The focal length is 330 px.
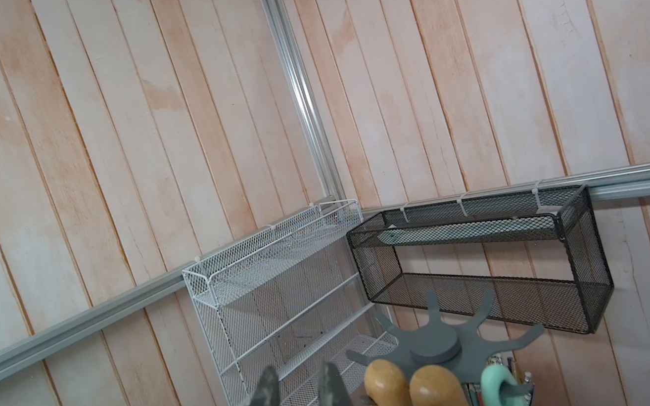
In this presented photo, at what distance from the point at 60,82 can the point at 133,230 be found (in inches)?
10.13

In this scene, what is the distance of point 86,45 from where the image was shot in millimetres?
549

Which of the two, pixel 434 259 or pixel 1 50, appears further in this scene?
pixel 434 259

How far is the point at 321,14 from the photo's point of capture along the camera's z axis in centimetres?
72.3

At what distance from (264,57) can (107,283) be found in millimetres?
545

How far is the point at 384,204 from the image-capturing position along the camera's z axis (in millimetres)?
749

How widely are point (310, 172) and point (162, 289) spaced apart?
0.397m

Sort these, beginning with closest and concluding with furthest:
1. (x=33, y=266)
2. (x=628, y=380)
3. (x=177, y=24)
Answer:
(x=33, y=266), (x=628, y=380), (x=177, y=24)

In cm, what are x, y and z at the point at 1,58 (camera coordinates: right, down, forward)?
(-50.3, -20.9, 47.5)

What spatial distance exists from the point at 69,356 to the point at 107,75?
1.429 ft

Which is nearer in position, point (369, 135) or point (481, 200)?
point (481, 200)

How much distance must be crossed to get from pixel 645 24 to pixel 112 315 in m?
0.783

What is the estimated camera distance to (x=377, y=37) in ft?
2.112

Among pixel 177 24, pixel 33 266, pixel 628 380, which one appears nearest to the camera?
pixel 33 266

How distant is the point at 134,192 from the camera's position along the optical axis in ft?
1.849

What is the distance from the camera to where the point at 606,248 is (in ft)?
1.608

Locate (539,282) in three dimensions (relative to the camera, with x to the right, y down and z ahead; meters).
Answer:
(0.312, 0.108, 0.512)

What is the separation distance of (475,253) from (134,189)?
622 mm

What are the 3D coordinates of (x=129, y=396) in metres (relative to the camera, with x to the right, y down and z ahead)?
(-0.314, 0.289, 0.516)

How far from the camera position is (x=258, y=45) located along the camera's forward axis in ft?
2.481

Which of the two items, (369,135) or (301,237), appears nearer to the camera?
(301,237)

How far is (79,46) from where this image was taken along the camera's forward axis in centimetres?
54.2

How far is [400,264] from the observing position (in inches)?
29.90
